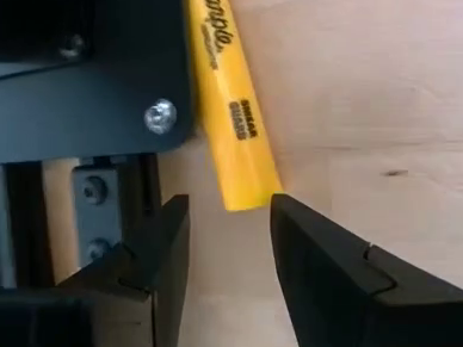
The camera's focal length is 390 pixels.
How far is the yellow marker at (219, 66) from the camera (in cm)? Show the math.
Actual size ≈ 1.8 cm
Edges: (194, 73), (245, 59)
Size in the image = √((245 − 194)² + (73 − 59)²) = 53 px
Depth = focal length × actual size / size in the image = 390 × 1.8 / 53 = 13.2 cm
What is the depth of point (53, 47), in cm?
12.3
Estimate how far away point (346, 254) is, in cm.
6.8
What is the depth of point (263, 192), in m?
0.119
